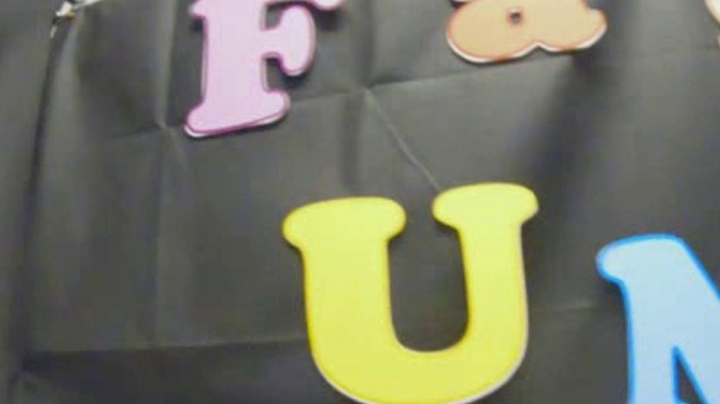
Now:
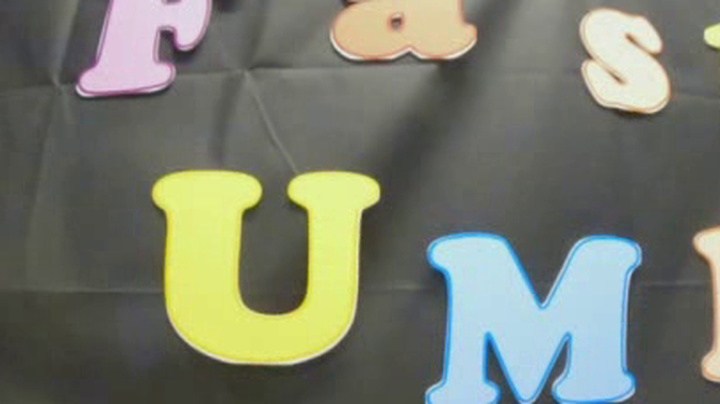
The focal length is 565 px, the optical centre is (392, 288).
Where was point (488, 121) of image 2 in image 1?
[635, 111]
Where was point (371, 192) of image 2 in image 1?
[526, 203]
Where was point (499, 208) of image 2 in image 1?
[665, 204]
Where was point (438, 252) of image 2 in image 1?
[609, 261]
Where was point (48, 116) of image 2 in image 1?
[160, 161]
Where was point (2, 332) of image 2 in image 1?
[136, 390]
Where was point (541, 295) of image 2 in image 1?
out of view
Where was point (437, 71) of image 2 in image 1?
[571, 64]
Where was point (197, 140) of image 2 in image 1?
[326, 169]
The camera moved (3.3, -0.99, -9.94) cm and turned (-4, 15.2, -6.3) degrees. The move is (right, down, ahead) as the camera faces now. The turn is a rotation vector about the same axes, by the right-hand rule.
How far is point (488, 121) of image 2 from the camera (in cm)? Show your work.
Same point in image 1: (635, 111)
Lens distortion: too large to triangulate
Estimated depth: about 94.3 cm
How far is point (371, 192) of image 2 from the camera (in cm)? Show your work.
Same point in image 1: (526, 203)
Lens distortion: too large to triangulate
Estimated depth: about 91.3 cm
